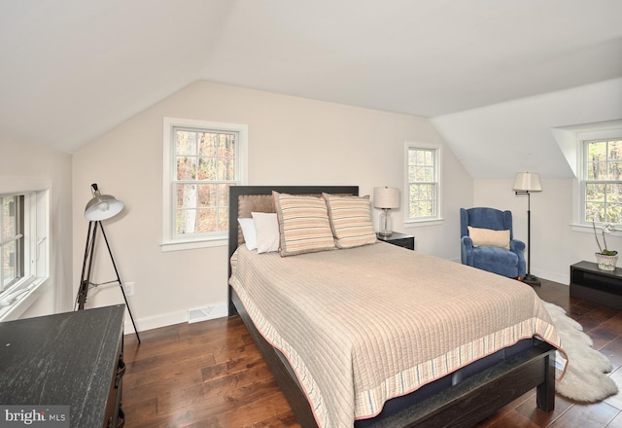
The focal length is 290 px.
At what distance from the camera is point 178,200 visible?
3006mm

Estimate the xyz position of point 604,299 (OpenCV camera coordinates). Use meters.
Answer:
(3.37, 0.97, 3.37)

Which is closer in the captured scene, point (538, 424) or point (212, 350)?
point (538, 424)

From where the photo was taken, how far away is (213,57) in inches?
94.6

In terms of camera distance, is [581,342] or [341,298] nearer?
[341,298]

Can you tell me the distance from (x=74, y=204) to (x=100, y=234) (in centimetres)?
32

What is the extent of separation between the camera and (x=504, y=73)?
2.70 metres

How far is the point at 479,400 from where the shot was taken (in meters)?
1.50

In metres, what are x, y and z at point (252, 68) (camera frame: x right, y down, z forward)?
(-0.52, -1.29, 2.62)

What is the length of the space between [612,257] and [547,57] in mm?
2627

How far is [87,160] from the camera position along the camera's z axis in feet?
8.35

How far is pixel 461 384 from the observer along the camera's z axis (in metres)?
1.51

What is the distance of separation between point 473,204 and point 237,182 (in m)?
4.19

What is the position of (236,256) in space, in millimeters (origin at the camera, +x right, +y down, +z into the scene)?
(-752, 427, 2977)

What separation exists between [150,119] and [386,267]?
250 cm

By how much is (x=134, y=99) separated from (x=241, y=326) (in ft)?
7.19

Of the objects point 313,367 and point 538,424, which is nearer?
point 313,367

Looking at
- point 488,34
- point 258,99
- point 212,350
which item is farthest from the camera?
point 258,99

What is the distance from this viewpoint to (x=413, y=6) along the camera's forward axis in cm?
168

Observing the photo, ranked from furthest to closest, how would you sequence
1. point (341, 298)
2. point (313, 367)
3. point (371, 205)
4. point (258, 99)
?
point (371, 205)
point (258, 99)
point (341, 298)
point (313, 367)

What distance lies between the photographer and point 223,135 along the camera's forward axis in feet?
10.5

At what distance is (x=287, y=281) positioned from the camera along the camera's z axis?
6.44ft

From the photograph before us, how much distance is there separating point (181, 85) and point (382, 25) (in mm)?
1808
